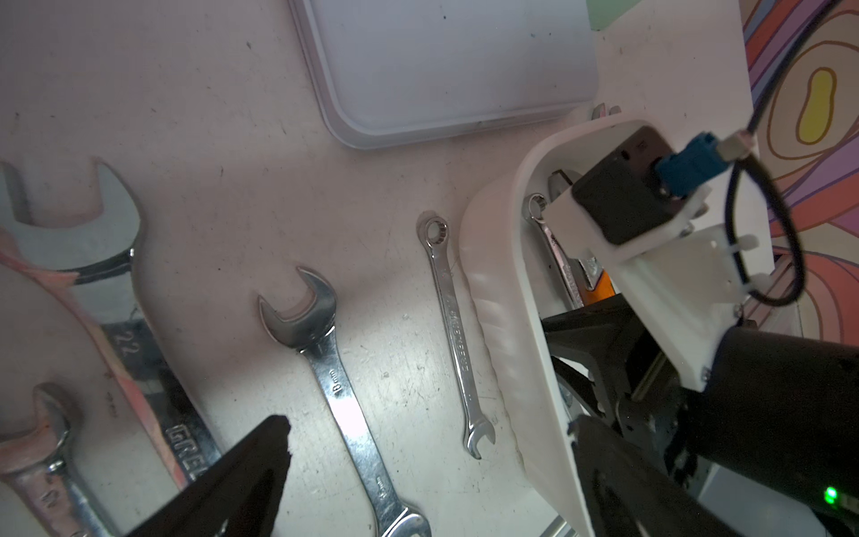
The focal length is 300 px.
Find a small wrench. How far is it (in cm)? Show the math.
Position in the image: (478, 426)
Edge pixels: (431, 217), (479, 439)
Size in pixels = sqrt((479 - 431)^2 + (439 - 217)^2) = 227 px
Actual size ≈ 13.9 cm
Distance from the camera = focal length * actual size / size in pixels = 300 * 13.9 / 227 = 18.4 cm
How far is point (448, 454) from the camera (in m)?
0.190
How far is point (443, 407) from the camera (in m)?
0.189
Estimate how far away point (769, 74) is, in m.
0.445
